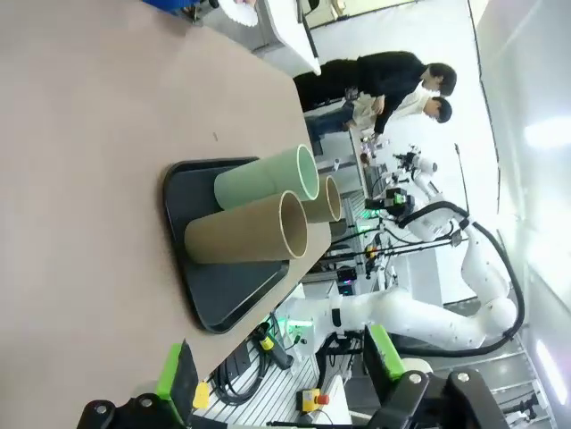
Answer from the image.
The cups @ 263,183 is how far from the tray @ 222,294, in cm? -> 18.1
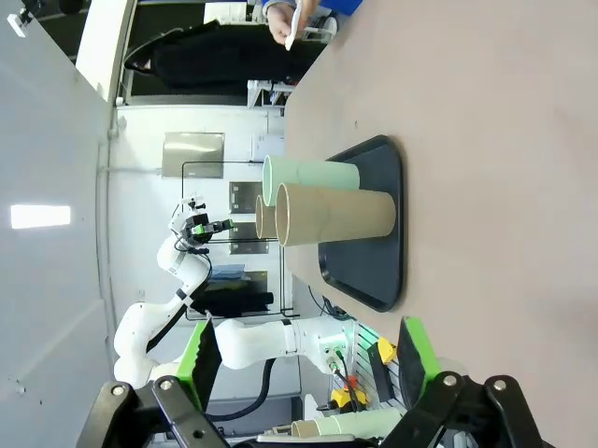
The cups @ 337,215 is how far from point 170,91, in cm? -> 452.2
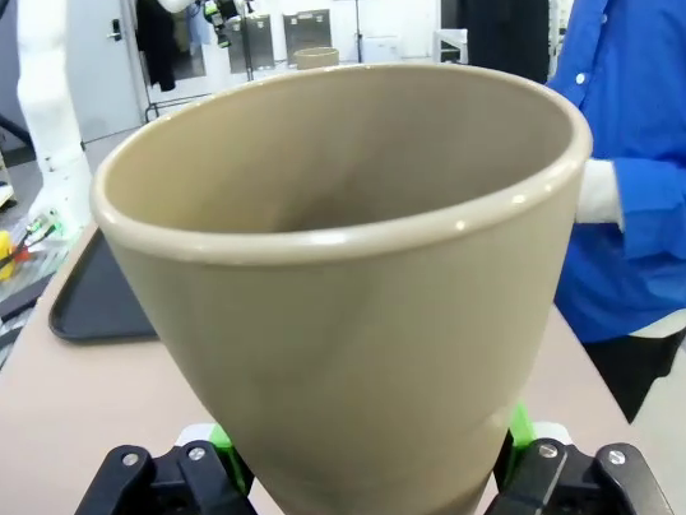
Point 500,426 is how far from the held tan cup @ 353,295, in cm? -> 5.2
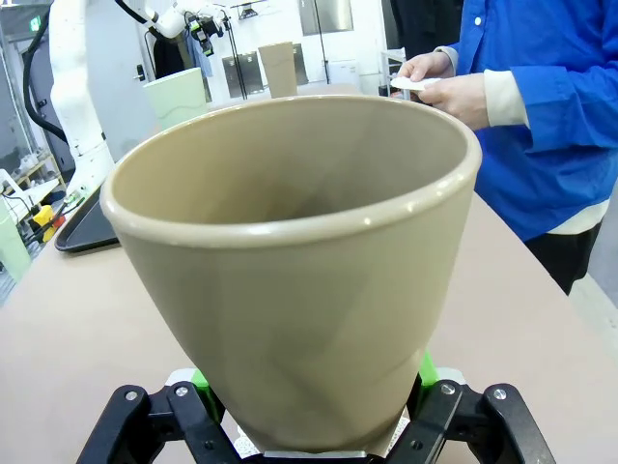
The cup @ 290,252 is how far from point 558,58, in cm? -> 50.3
